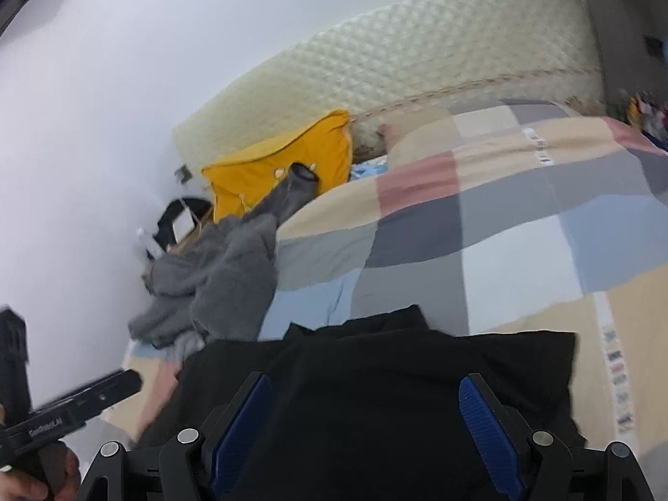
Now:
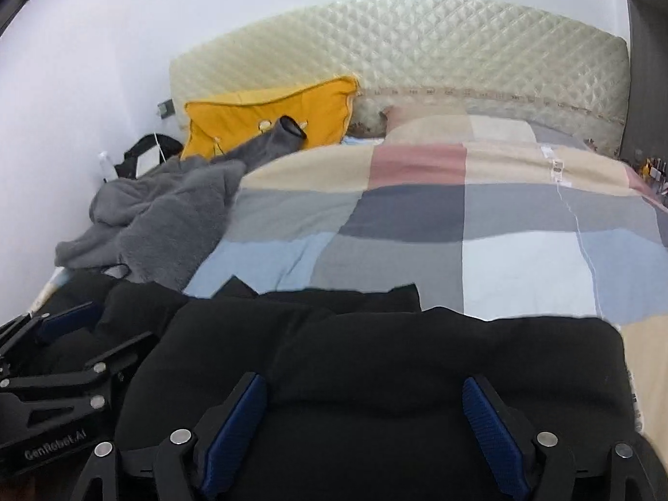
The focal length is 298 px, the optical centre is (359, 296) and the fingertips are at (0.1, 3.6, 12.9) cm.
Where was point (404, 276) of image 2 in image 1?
[419, 294]
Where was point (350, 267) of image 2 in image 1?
[378, 294]
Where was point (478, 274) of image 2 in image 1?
[478, 278]
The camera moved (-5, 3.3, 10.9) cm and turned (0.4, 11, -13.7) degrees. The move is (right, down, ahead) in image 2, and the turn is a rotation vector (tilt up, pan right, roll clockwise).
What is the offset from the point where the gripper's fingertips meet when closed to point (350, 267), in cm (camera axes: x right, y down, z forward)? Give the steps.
Same point in image 1: (378, 294)
Lens distortion: small
Corrected for the turn = (378, 294) rotated by (-0.4, -11, 13.7) degrees = (321, 294)
Disparity in x = 321 - 350 = -29 px
Pixels from centre = 321 - 359 = -38 px
Depth = (focal length * move right - pixels from centre * move ahead) / disparity = (298 * (-5) - (-38) * 10.9) / (-29) = (-1490 - (-414.2)) / (-29) = -1075.8 / (-29) = 37.1 cm
Right of the camera = (x - centre x) * depth / focal length = (350 - 359) * 37.1 / 298 = -1.1 cm
Down from the camera = (y - centre y) * depth / focal length = (267 - 296) * 37.1 / 298 = -3.6 cm
Offset = (right, down, depth) - fingertips = (-1.1, -3.6, 37.1) - (0.1, 3.6, 12.9) = (-1.2, -7.2, 24.2) cm
Would closing now pinch that exact spot? no
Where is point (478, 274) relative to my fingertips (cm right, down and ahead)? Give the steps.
Same point in image 1: (478, 278)
Lens distortion: small
Corrected for the turn = (478, 278) rotated by (-0.4, -11, 13.7) degrees = (417, 302)
Disparity in x = 417 - 478 = -61 px
Pixels from centre = 417 - 359 = 58 px
Depth = (focal length * move right - pixels from centre * move ahead) / disparity = (298 * (-5) - 58 * 10.9) / (-61) = (-1490 - 632.2) / (-61) = -2122.2 / (-61) = 34.8 cm
Right of the camera ≈ 14.8 cm
Down from the camera ≈ -2.8 cm
Offset = (right, down, depth) - fingertips = (14.8, -2.8, 34.8) - (0.1, 3.6, 12.9) = (14.7, -6.4, 21.9) cm
Would closing now pinch that exact spot? no
